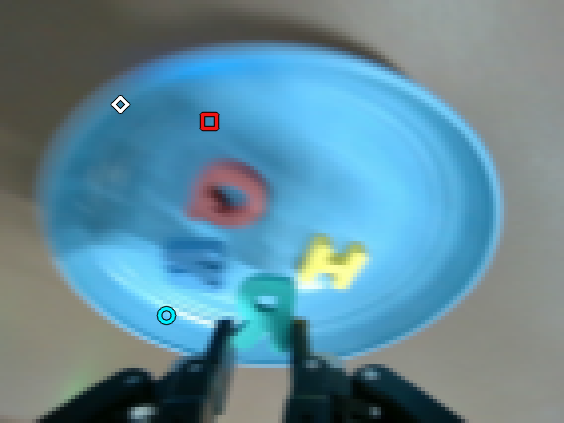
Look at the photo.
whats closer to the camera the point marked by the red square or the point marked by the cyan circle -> the point marked by the red square
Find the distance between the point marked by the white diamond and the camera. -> 4.3 in
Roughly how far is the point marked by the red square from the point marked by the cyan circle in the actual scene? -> 5.1 in
